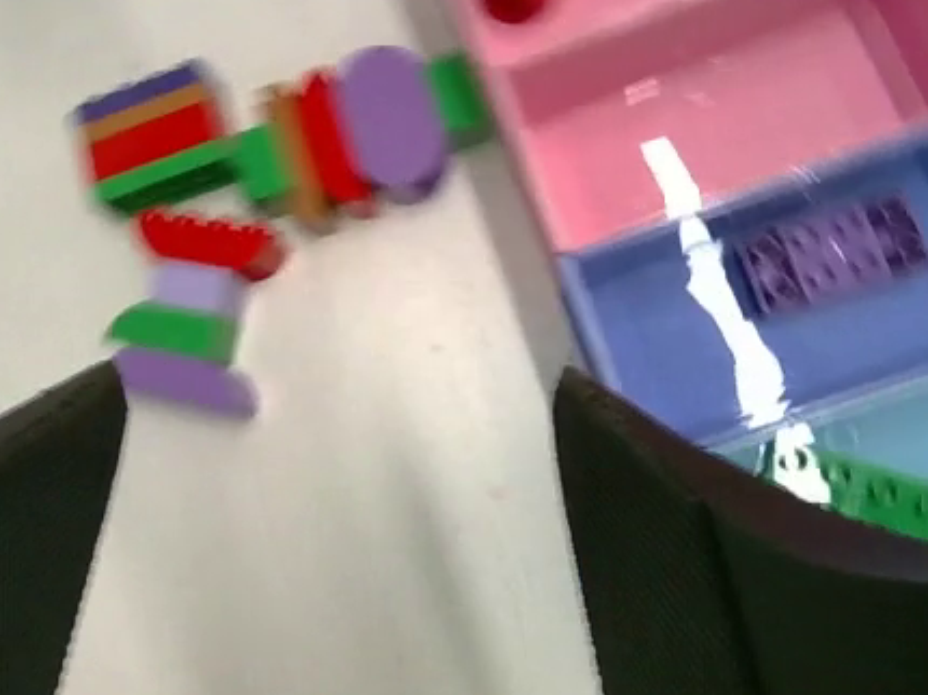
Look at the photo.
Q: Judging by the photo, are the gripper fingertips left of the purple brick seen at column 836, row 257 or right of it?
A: Left
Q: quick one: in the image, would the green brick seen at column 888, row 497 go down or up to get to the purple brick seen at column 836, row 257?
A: Up
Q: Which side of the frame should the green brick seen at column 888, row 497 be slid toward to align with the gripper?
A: Left
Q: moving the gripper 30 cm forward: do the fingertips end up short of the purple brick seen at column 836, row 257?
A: No
